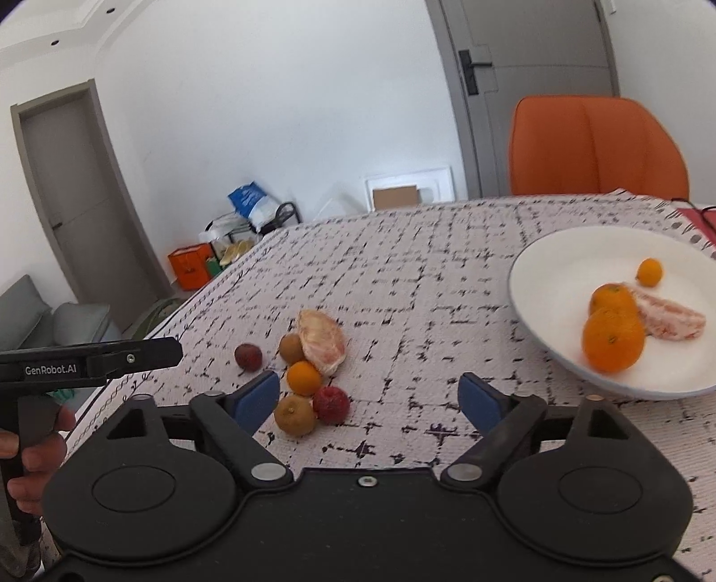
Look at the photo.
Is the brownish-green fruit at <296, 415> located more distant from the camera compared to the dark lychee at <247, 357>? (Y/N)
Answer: N.
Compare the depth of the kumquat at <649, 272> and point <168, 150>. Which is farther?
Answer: Point <168, 150> sits farther back.
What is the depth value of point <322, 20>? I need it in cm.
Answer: Looks like 128.1 centimeters.
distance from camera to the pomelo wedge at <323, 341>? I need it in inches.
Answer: Around 9.5 inches.
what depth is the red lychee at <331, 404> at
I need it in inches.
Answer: Estimated at 7.9 inches.
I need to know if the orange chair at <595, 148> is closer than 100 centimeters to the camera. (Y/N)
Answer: Y.
